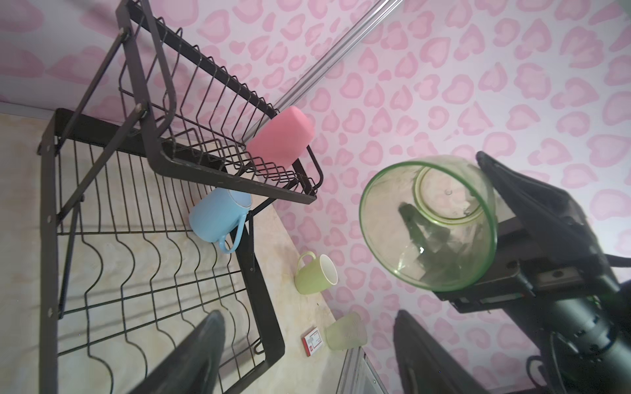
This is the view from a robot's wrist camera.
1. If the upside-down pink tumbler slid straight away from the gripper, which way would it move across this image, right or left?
left
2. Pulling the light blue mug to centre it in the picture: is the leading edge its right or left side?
right
